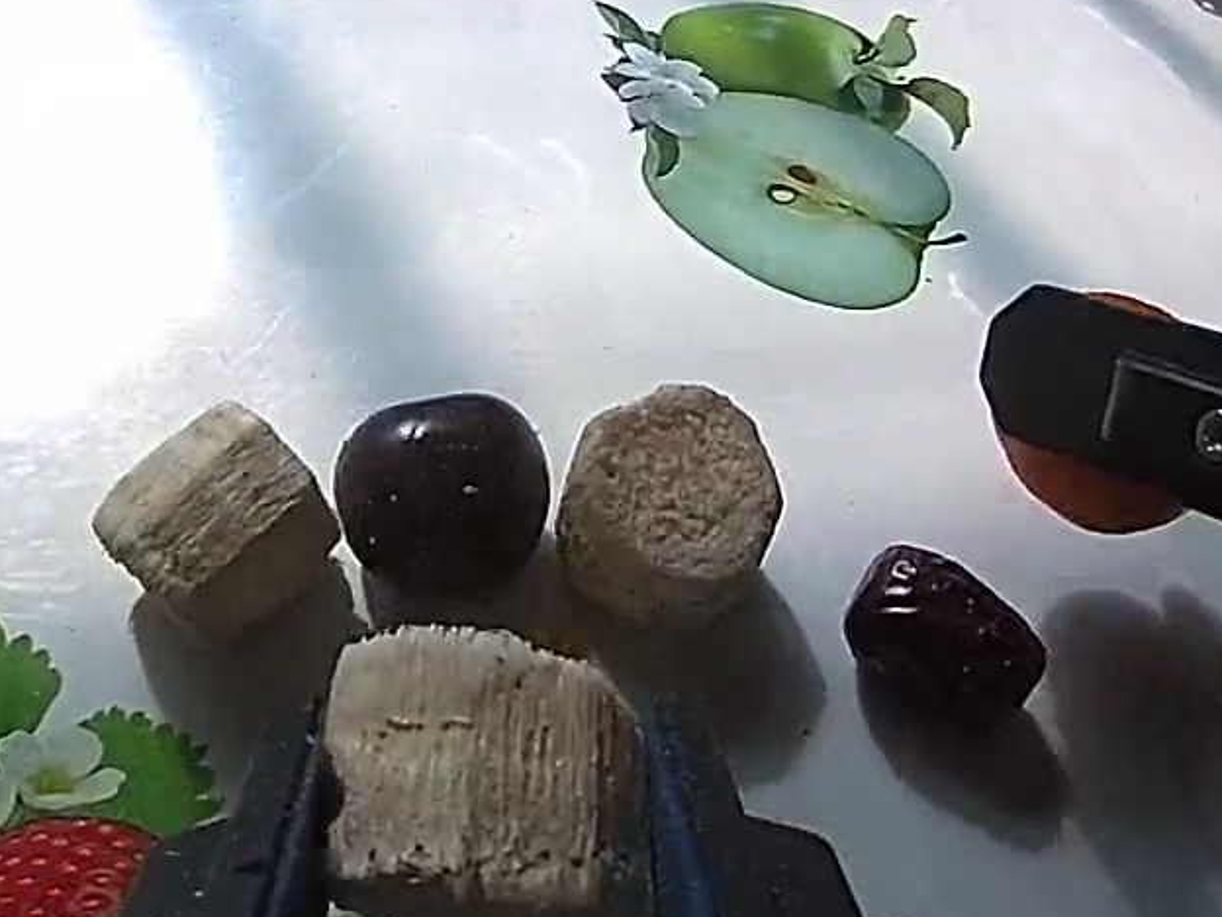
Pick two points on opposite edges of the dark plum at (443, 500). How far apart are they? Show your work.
Actual size ≈ 2.6 cm
Edges: (341, 517), (550, 483)
Size in the image = sqrt((550 - 341)^2 + (517 - 483)^2) = 212 px
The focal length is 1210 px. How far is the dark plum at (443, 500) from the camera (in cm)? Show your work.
Distance from the camera = focal length * actual size / size in the image = 1210 * 2.6 / 212 = 14.8 cm
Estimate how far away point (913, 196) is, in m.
0.214
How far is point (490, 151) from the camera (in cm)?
21.0
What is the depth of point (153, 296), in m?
0.184
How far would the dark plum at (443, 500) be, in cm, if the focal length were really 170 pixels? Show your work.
Distance from the camera = focal length * actual size / size in the image = 170 * 2.6 / 212 = 2.1 cm
